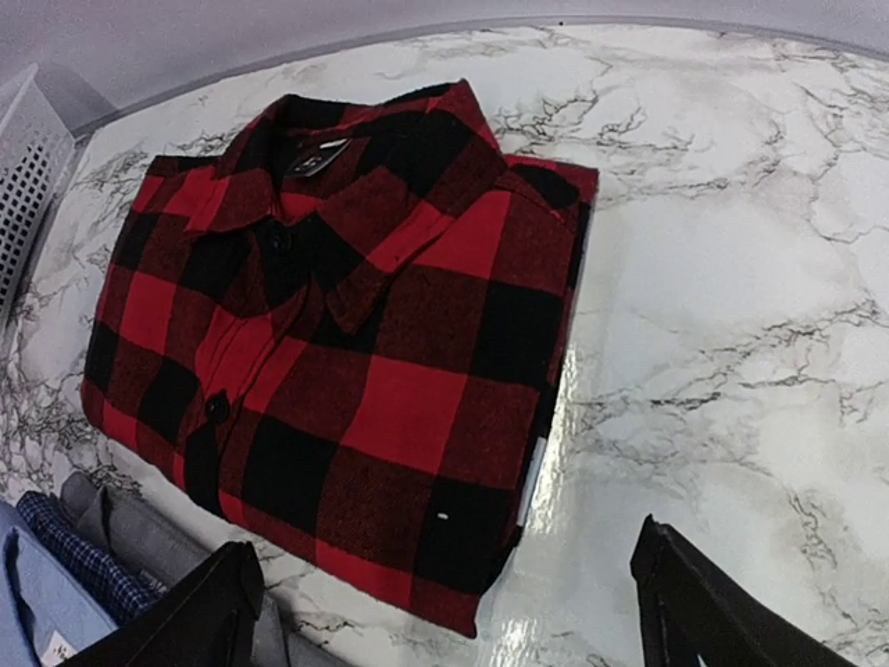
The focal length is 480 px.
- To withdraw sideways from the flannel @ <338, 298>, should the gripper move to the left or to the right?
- right
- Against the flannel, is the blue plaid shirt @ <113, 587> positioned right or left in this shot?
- left
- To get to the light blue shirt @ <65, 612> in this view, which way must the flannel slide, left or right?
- left
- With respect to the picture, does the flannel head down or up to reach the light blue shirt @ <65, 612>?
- down
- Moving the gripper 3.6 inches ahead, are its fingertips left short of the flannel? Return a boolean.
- true
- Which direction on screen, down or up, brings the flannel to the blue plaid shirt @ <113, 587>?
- down
